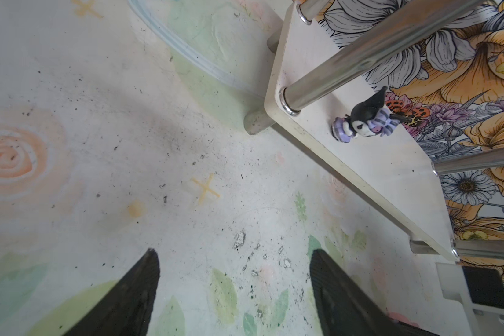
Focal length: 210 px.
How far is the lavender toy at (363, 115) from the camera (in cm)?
20.4
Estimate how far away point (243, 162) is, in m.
0.236
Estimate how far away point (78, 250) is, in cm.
13.5
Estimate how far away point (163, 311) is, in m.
0.153
